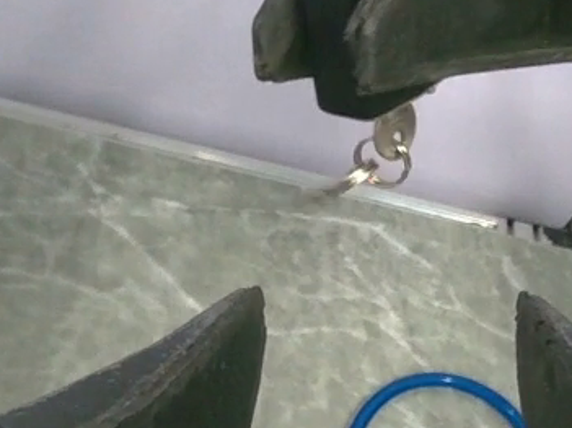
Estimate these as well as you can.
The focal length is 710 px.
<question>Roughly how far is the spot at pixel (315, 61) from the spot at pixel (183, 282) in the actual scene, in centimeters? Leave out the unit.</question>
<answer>47.6</answer>
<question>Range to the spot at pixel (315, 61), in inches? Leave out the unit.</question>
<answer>5.7</answer>
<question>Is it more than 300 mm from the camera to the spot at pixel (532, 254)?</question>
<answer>yes</answer>
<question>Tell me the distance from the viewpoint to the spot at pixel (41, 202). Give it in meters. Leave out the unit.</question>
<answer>0.640</answer>
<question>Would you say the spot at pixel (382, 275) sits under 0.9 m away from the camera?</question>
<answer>yes</answer>
